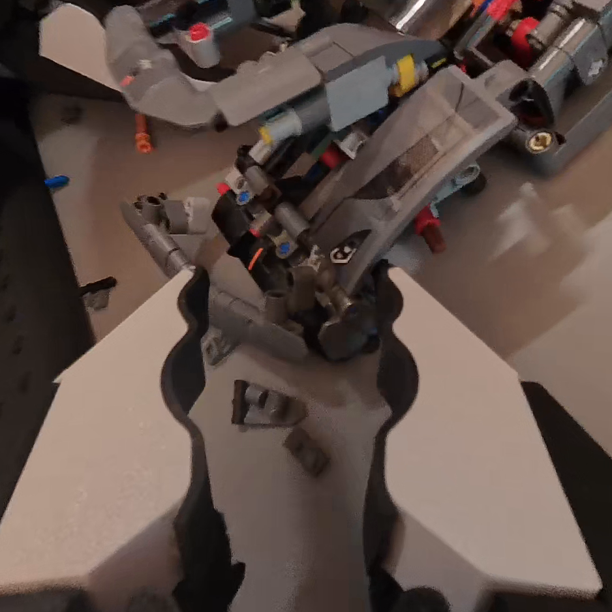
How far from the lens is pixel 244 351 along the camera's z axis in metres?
0.199

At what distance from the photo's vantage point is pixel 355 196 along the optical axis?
0.133 metres

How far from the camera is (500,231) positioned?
0.158 metres

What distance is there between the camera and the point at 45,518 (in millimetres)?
67

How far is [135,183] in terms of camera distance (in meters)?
0.269

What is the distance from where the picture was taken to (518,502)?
7.2 centimetres

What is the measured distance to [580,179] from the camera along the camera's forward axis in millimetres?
150

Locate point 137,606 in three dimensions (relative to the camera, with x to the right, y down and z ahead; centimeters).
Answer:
(-1.9, 3.3, 5.7)

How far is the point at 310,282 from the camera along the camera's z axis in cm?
15.9

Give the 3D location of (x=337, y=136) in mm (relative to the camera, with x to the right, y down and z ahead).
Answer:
(9, -51, 162)

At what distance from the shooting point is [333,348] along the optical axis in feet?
0.512
